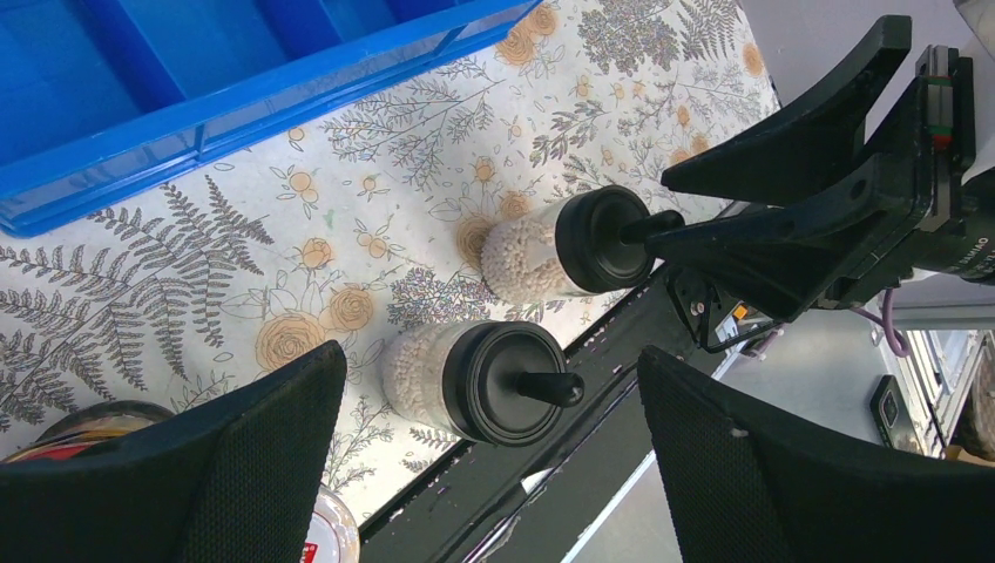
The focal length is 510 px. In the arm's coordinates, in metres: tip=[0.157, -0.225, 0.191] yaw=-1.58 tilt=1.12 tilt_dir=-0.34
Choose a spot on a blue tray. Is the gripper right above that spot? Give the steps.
Blue tray: at (150, 85)
Where the gripper would land: (326, 354)
Offset right in the image ~ -0.098 m
Offset up in the image ~ 0.128 m
Image right, in the arm's axes = (cos(yaw), sin(yaw)) = (cos(-1.58), sin(-1.58)) = (-0.009, -1.000)
Image up, in the arm's axes = (-sin(yaw), cos(yaw)) = (1.000, -0.009)
Move = offset right * image right + offset up * image up = -0.098 * (-0.009, -1.000) + 0.128 * (1.000, -0.009) = (0.129, 0.097) m
Goal = tip + move = (0.157, -0.225) + (0.129, 0.097) = (0.286, -0.128) m
Distance to move = sqrt(0.129**2 + 0.097**2) = 0.161 m
Lined up (within 0.02 m)? 0.161 >= 0.02, so no
